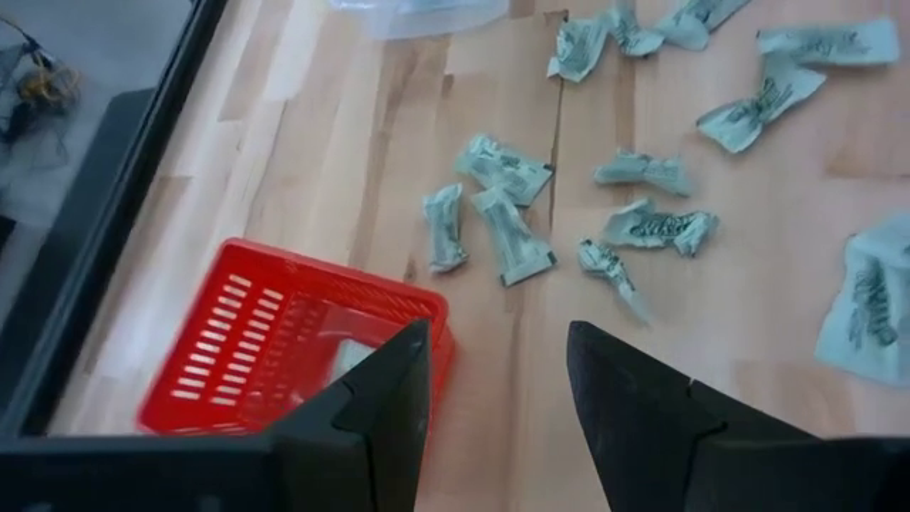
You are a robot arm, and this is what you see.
1. what side of the pale green-and-white packet at [734, 123] is the gripper on, horizontally speaking, in this image?
left
2. Hey, if someone wanted to slide the red basket at [282, 305] so it lines up with the gripper, would they push it right or left in the photo?
right
3. do the fingertips undershoot the red basket at [282, 305] when the gripper goes 400 millimetres forward? True or false?
false
4. Would the gripper fingertips undershoot the pale green-and-white packet at [734, 123] given a forward move of 80 millimetres? True or false?
true
5. Does the pale green-and-white packet at [734, 123] need to move down or up in the image so that it reaches the red basket at [282, 305]?
down
